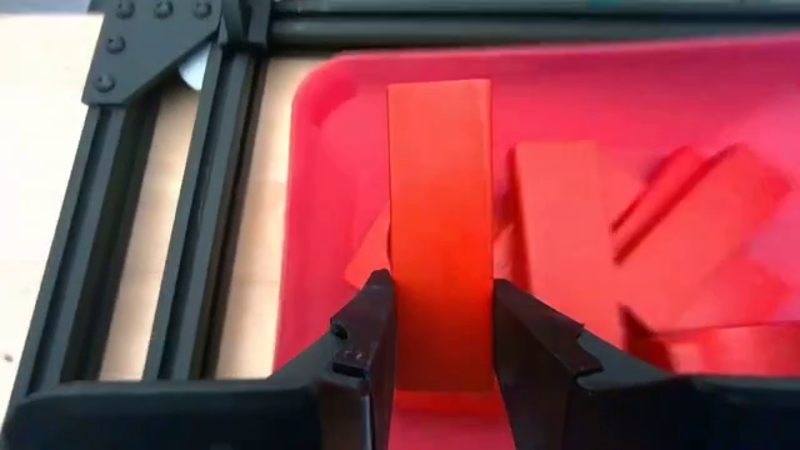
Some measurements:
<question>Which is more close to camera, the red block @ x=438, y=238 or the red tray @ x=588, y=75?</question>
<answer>The red block sits closer.</answer>
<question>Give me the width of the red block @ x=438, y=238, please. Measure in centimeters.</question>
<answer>About 2.4 centimeters.</answer>
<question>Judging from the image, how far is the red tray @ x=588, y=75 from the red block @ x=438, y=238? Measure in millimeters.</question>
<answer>Around 82 millimeters.</answer>
